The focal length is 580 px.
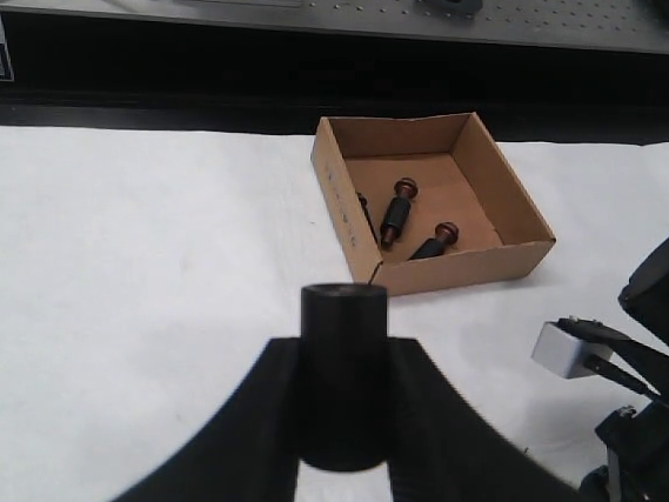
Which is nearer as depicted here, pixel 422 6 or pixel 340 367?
pixel 340 367

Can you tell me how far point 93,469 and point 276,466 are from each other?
28.2 cm

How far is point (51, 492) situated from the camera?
1.026ft

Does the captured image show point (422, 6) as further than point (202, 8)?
Yes

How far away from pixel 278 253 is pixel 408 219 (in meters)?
0.117

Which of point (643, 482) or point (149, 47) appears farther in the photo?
point (149, 47)

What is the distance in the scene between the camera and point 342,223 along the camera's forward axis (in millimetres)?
444

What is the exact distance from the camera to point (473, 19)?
60.9cm

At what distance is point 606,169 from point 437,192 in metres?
0.198

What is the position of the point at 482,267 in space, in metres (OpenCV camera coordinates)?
(0.111, 0.012, 0.435)

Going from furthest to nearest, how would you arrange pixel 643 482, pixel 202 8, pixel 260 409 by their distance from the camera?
pixel 202 8, pixel 643 482, pixel 260 409

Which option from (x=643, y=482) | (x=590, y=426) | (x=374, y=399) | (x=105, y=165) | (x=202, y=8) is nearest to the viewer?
(x=374, y=399)

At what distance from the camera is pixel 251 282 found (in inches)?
16.33

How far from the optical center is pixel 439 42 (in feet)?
1.887

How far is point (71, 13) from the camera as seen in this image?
1.548 feet

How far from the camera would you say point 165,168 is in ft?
1.511

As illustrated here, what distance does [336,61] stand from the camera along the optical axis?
1.853 feet

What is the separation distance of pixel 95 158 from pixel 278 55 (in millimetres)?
197

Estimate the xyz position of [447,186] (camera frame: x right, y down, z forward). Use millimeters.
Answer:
(101, -58, 516)

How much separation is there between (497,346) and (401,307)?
75mm

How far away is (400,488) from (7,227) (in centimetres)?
38.4

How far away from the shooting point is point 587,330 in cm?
30.4

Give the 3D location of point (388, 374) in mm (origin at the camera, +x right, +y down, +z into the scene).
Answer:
(10, 23, 108)
